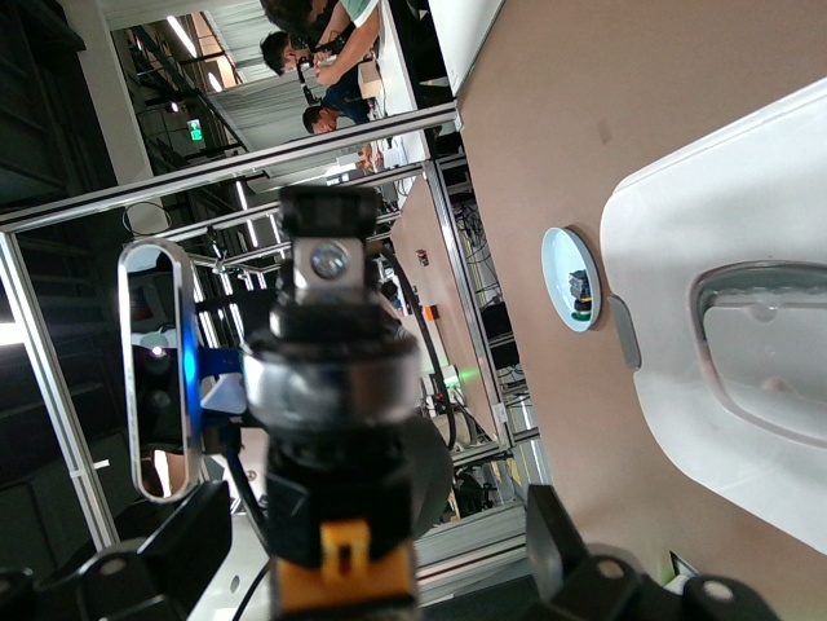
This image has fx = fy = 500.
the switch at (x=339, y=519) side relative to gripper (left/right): Left.
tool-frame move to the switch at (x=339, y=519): 2.1 centimeters to the left / 3.1 centimeters down / 4.1 centimeters forward.
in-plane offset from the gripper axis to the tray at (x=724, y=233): 18.1 centimeters to the right / 9.0 centimeters up.
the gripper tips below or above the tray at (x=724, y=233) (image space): Below.
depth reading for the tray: 27.2 centimeters.
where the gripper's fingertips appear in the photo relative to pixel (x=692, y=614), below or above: Above.
